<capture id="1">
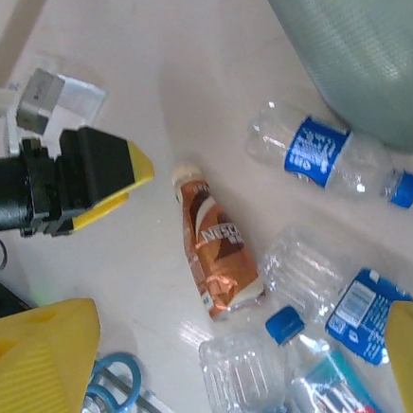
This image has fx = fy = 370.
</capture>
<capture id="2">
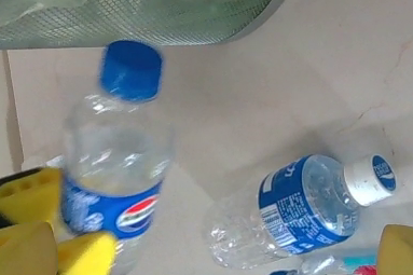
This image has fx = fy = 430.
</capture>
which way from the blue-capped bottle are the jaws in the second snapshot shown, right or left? right
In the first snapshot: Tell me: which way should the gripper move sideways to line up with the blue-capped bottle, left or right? right
